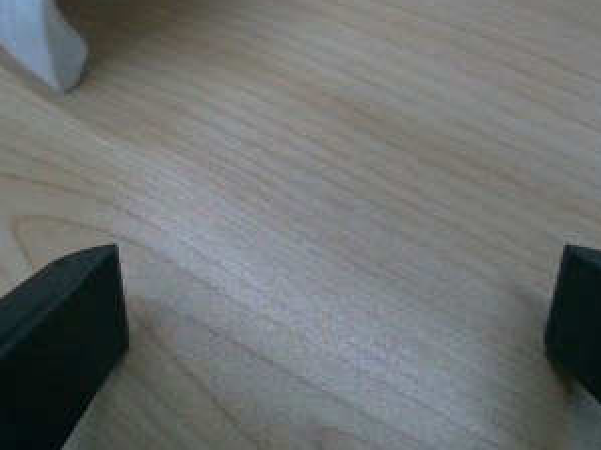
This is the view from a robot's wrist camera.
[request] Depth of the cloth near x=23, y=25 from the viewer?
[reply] Maybe 114 millimetres.
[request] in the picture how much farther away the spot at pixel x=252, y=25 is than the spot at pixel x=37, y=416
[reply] That's about 82 millimetres.
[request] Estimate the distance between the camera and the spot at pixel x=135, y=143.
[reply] Roughly 120 millimetres from the viewpoint.
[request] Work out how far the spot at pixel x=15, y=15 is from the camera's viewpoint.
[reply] Depth: 113 millimetres.
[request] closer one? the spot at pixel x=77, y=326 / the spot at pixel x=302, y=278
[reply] It's the spot at pixel x=77, y=326.
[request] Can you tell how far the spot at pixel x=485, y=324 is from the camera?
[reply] I'd say 98 millimetres.
